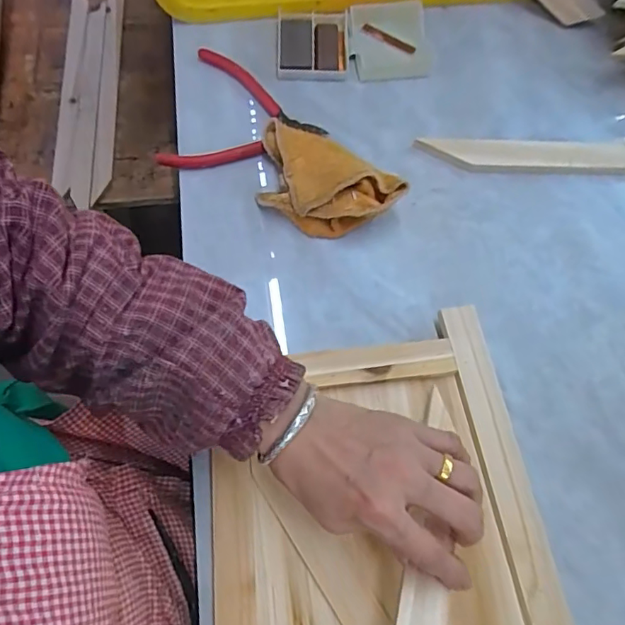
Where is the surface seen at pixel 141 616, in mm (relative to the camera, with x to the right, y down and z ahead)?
(-107, 190, 298)

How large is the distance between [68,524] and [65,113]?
752 millimetres

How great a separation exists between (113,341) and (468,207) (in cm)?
34.1

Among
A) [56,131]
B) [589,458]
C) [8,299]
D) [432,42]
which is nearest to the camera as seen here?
[8,299]

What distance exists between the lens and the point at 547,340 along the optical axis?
435mm

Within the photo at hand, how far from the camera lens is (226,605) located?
317 mm

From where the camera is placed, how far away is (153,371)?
0.266 m

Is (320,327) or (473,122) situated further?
(473,122)

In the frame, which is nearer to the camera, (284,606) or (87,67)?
(284,606)

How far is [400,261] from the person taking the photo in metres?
0.452

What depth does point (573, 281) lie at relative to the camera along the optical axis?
0.464 m

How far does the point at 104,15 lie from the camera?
860mm

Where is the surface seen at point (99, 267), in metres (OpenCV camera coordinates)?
(-0.115, -0.023, 0.271)

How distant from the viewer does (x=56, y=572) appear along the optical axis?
0.615 feet

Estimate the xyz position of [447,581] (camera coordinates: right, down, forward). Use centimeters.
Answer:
(7.6, 15.5, 29.0)

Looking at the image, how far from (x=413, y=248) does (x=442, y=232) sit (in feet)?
0.105

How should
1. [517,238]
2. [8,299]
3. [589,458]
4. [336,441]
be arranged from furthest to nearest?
[517,238], [589,458], [336,441], [8,299]

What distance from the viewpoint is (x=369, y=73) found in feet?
1.731

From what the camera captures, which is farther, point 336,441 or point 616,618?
point 616,618

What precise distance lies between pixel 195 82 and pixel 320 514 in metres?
0.432

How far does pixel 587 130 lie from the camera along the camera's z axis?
53.5cm

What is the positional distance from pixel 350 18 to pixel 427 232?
24.3 centimetres

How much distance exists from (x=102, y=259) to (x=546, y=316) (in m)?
0.349
